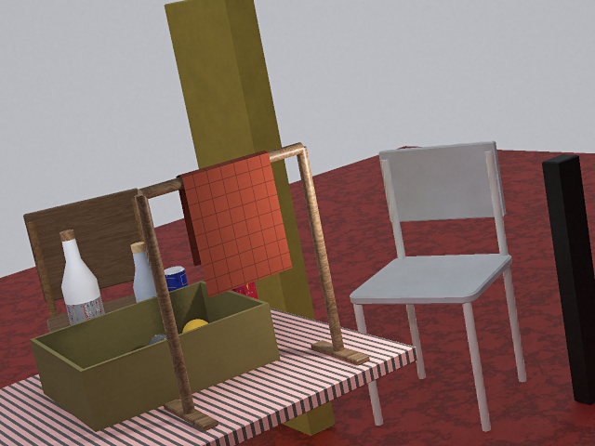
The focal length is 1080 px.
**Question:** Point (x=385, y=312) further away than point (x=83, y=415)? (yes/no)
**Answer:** yes

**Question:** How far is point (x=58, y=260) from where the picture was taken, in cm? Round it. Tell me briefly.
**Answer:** The distance from the camera to point (x=58, y=260) is 392 cm.

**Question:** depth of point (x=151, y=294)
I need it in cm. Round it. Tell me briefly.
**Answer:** Measured from the camera, point (x=151, y=294) is 236 cm away.

